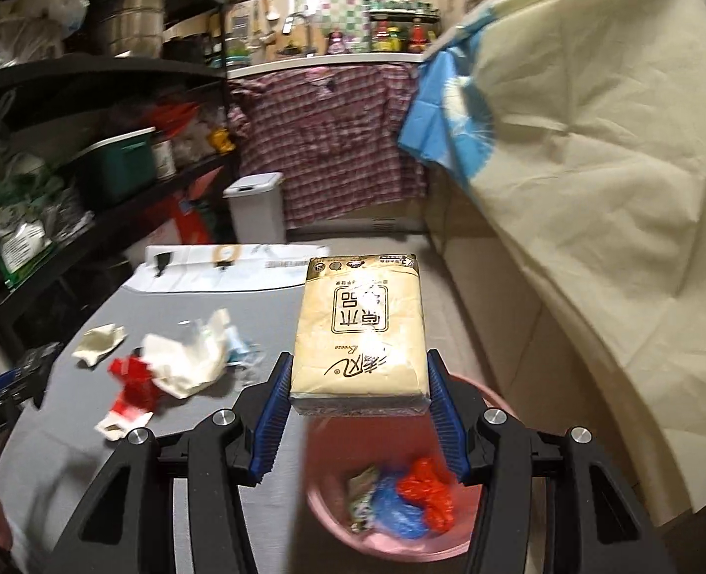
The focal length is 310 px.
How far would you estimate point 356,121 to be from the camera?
1.110 meters

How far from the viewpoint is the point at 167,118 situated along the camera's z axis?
2.376 feet

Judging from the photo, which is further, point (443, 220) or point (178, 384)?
point (443, 220)

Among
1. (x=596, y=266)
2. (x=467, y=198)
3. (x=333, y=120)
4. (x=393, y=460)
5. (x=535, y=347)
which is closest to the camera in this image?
(x=596, y=266)

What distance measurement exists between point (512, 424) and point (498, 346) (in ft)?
1.860

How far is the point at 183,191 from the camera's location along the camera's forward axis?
923mm

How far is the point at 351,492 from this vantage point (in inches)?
15.96

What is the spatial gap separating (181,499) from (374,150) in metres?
1.252

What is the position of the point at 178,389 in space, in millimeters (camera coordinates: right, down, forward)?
(-206, 121, 304)

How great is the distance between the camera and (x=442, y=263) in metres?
1.186

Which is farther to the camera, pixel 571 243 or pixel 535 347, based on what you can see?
pixel 535 347

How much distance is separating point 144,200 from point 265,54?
53.34 inches

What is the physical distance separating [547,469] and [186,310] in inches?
20.59

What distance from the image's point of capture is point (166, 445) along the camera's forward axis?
64mm

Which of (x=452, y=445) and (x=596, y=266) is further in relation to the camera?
(x=596, y=266)

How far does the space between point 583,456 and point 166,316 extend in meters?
0.544

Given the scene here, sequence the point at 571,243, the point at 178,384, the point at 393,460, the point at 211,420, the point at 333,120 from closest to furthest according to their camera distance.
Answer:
the point at 211,420 → the point at 571,243 → the point at 178,384 → the point at 393,460 → the point at 333,120

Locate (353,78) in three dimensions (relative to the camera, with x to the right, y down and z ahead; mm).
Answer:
(0, -833, 1012)

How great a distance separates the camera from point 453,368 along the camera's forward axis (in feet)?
2.429

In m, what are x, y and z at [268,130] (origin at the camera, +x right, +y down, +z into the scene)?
(-0.359, -0.654, 1.127)

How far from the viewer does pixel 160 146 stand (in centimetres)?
68.8

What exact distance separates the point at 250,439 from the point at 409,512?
1.588 ft

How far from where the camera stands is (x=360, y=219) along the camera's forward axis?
1397mm
